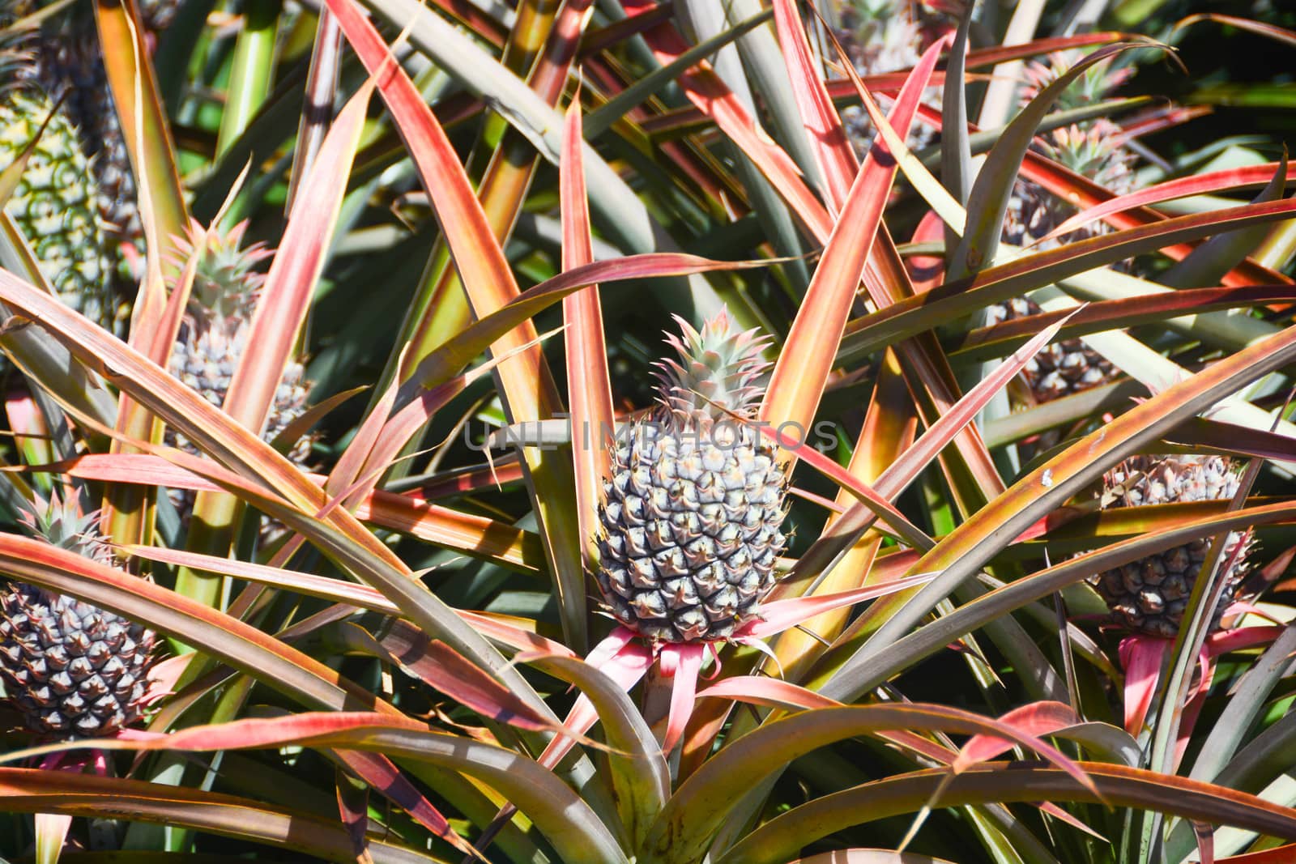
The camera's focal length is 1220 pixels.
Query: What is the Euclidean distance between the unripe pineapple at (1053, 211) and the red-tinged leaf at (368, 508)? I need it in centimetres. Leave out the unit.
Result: 47.9
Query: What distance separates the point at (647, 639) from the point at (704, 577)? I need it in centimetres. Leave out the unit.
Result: 4.3
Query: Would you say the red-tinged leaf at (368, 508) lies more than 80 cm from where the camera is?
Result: No.
